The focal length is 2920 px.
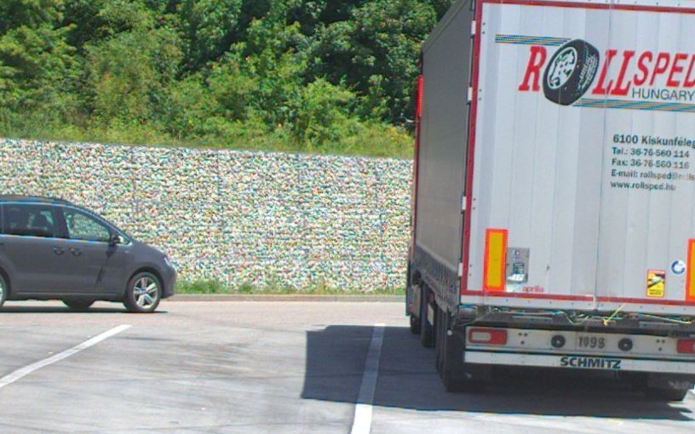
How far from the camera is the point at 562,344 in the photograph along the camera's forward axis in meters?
26.8

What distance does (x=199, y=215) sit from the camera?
2063 inches

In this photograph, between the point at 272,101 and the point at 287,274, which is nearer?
the point at 287,274

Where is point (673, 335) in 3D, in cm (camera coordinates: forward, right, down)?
(2858, 320, 115)

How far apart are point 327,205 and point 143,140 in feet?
14.5

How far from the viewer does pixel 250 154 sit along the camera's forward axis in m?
53.6

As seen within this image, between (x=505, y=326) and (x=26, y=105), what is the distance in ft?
81.9

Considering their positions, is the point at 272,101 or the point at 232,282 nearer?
the point at 232,282

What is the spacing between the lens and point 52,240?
43.2 metres

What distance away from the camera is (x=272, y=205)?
2112 inches

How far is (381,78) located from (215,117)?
5161 mm

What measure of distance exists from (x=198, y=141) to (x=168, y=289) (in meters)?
10.0

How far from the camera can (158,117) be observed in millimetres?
54070

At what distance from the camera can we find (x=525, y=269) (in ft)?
87.4

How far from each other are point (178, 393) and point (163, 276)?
1746 cm

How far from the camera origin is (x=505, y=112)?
95.6 feet

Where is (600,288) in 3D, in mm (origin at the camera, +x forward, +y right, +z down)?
(26850, 2332, 654)

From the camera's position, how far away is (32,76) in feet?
172

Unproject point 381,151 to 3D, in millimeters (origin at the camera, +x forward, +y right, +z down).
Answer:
(55828, 666, -1242)

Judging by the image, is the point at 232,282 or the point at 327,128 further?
the point at 327,128

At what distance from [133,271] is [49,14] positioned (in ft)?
34.8
